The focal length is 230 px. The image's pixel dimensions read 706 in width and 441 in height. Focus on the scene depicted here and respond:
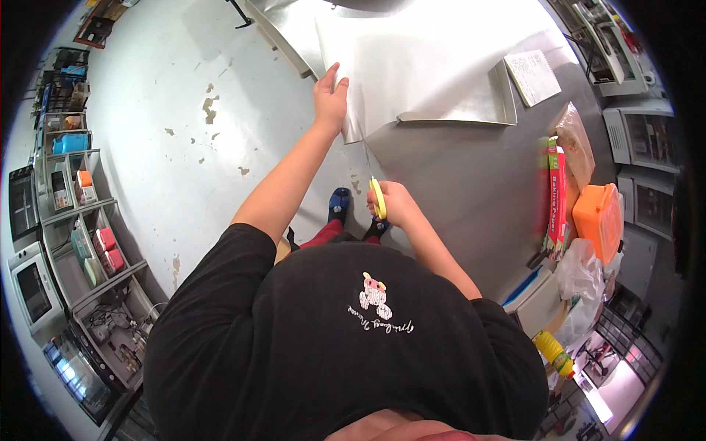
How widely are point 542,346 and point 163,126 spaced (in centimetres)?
275.1

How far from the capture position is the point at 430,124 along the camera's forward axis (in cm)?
44.3

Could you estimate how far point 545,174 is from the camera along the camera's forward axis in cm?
45.2

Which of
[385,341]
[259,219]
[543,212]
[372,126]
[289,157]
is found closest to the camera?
[385,341]

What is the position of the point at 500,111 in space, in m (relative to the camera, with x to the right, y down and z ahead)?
(0.393, -0.291, 0.420)

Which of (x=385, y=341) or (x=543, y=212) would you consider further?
(x=543, y=212)

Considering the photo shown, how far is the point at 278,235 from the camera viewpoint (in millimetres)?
333

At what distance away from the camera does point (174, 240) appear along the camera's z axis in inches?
55.54

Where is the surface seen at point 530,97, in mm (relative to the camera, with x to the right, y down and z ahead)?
(517, -358, 390)

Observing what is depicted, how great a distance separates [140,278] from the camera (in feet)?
5.116

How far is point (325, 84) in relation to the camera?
356 millimetres

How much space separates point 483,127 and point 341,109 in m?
0.356

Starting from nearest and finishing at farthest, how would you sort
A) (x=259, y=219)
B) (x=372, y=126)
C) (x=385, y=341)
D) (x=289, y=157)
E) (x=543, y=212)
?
(x=385, y=341)
(x=259, y=219)
(x=289, y=157)
(x=372, y=126)
(x=543, y=212)

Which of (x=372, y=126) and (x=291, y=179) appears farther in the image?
(x=372, y=126)

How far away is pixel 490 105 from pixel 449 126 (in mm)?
142

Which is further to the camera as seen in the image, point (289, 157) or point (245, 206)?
point (289, 157)

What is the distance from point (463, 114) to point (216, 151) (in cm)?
142.1

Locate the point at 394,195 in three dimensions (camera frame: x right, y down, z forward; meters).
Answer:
(0.082, -0.049, 0.373)

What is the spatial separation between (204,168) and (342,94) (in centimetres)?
134.0

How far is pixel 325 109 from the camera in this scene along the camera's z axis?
350mm

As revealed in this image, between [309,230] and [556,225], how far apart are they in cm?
122.3

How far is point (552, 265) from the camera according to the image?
50.1cm

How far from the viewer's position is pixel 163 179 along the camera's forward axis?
4.281 feet
